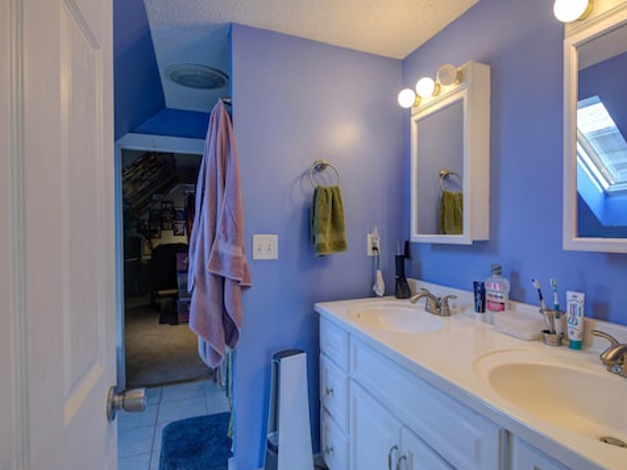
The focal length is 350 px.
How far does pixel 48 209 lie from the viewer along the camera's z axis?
49 centimetres

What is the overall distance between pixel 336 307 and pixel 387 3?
4.82ft

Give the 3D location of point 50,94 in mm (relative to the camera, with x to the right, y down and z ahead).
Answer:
(-339, -184, 495)

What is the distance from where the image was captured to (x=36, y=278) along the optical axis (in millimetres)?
453

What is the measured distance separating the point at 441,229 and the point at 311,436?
1291 millimetres

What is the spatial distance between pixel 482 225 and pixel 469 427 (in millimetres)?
910

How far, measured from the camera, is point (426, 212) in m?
1.84

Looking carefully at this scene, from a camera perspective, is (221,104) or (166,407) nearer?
(221,104)

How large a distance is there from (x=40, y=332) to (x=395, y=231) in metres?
1.87

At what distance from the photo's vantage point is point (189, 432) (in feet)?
7.84

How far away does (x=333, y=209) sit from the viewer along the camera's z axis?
6.21 feet

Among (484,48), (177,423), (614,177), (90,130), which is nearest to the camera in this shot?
(90,130)

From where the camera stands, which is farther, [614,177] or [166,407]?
[166,407]

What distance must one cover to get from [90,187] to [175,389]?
286 cm

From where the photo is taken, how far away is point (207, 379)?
3259 millimetres

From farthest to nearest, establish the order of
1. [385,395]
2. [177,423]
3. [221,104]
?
[177,423], [221,104], [385,395]

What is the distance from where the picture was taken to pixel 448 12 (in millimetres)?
1646

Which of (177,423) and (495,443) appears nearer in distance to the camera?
(495,443)

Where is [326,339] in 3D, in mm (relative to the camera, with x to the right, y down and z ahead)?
(73, 531, 1805)

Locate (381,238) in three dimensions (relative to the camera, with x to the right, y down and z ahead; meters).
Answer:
(0.42, 0.02, 2.10)

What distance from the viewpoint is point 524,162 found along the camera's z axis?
132 cm

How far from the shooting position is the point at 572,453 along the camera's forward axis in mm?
592

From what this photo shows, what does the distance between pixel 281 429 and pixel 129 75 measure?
217cm
